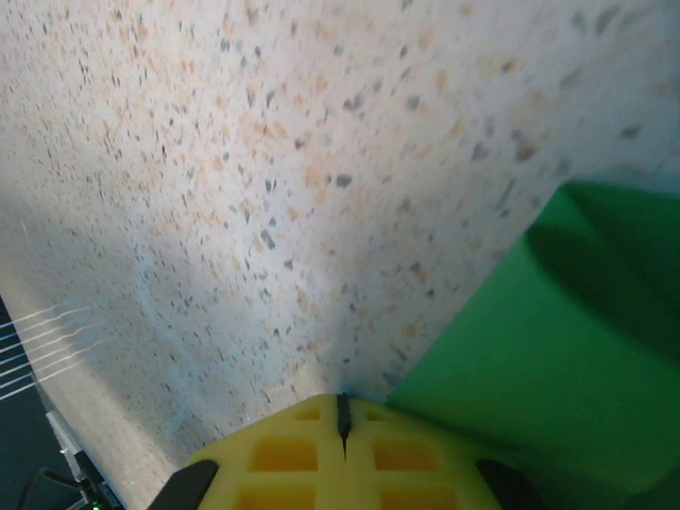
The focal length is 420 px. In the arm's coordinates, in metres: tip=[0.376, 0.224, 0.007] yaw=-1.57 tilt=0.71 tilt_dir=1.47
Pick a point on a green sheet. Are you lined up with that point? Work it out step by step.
Green sheet: at (554, 369)
Going straight down, the gripper lands at: (351, 410)
Gap right in the image ≈ 0.038 m
Gap up in the image ≈ 0.032 m
Image right, in the arm's axes = (cos(yaw), sin(yaw)) = (cos(-1.57), sin(-1.57)) = (0.001, -1.000)
Image up, in the arm's axes = (-sin(yaw), cos(yaw)) = (1.000, 0.001)
Move = gap right × image right + gap up × image up = 0.038 × (0.001, -1.000) + 0.032 × (1.000, 0.001) = (0.032, -0.038) m
Goal = tip + move = (0.376, 0.224) + (0.032, -0.038) = (0.408, 0.186) m
Distance to move = √(0.032² + (-0.038)²) = 0.050 m
Lined up (within 0.02 m)? 0.050 ≥ 0.02, so no
